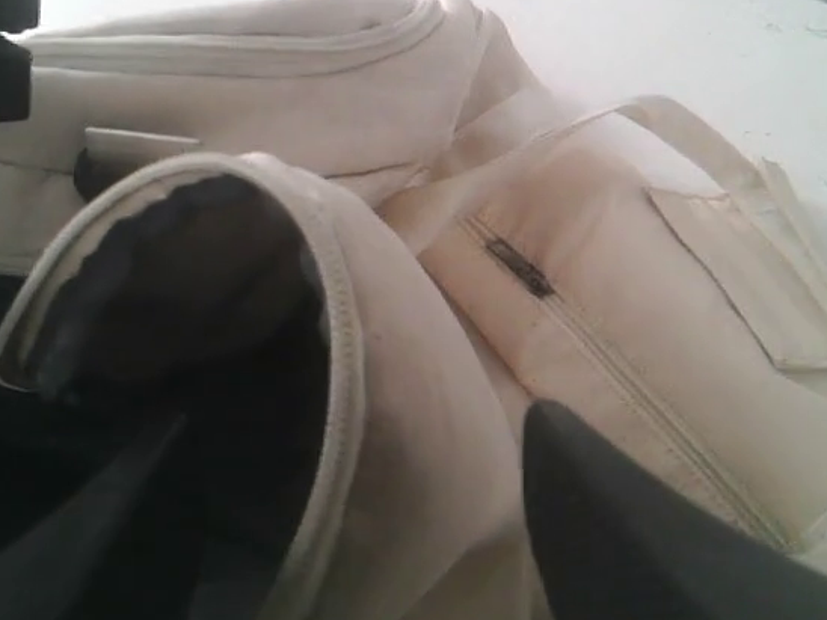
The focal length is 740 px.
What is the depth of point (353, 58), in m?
0.293
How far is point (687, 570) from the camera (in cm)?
7.1
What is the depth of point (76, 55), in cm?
25.9
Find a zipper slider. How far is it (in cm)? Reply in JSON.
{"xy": [527, 273], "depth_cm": 35.4}
